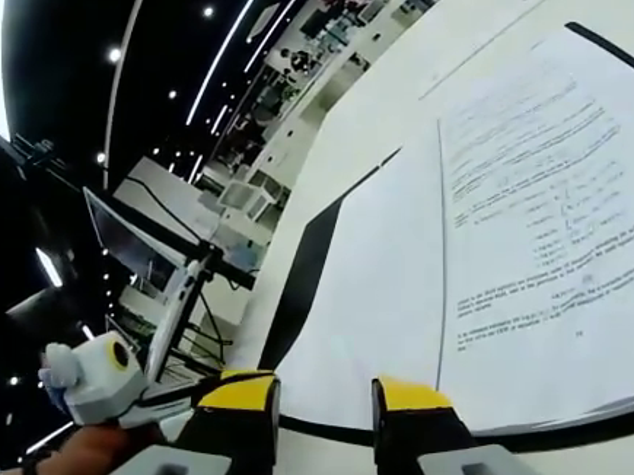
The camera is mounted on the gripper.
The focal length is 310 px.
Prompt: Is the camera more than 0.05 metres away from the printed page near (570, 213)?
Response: yep

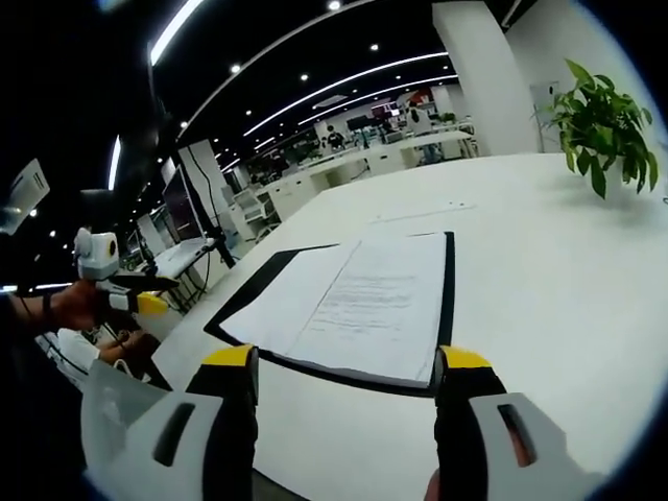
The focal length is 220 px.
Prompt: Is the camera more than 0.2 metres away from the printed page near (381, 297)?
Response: yep

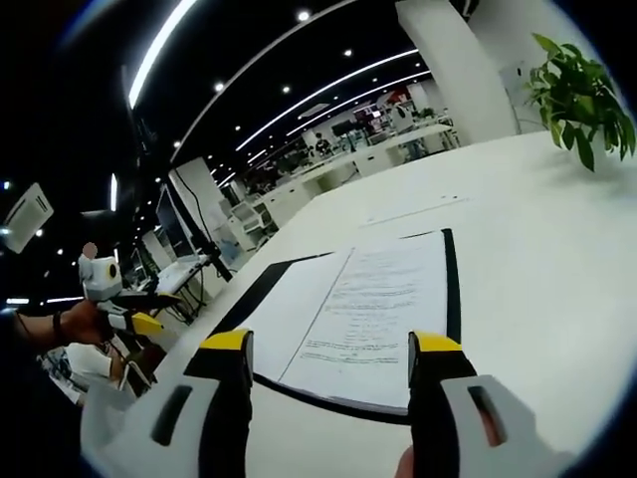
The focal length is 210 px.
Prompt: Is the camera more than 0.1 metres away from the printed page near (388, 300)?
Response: yep

